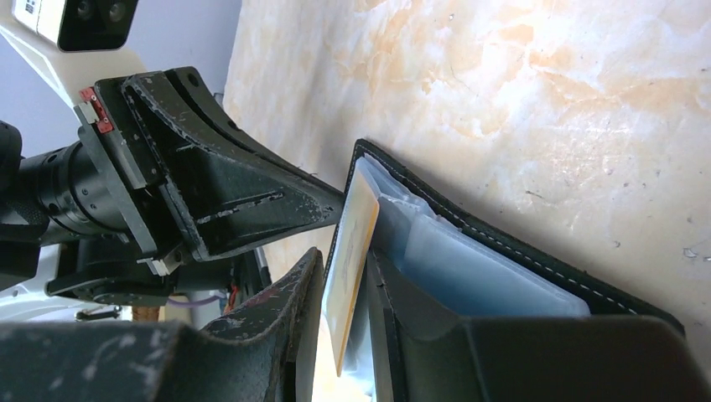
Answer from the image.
If crop_x is updated from the card seen at [355, 226]'s center x to the sleeves seen at [470, 268]'s center x, does the crop move toward the left or right?
=> Right
Horizontally speaking, is the card seen at [355, 226] between the sleeves seen at [470, 268] and the left edge of the image?
=> Yes
